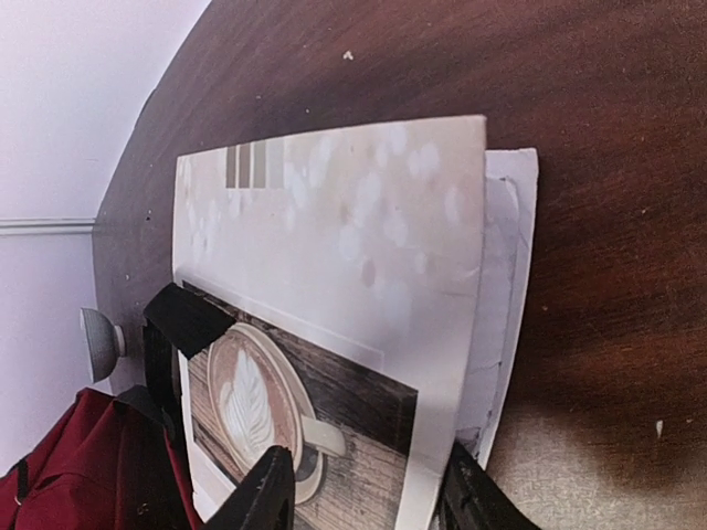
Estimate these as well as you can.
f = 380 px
[INFO] 3D dist the spot at (92, 404) to the spot at (474, 248): 0.472m.
[INFO] 3D dist the spot at (232, 381) to the spot at (76, 23): 0.362m.
[INFO] 3D dist the spot at (145, 198) to the spot at (193, 374): 0.261m.
[INFO] the spot at (92, 404) observed depth: 0.347m.
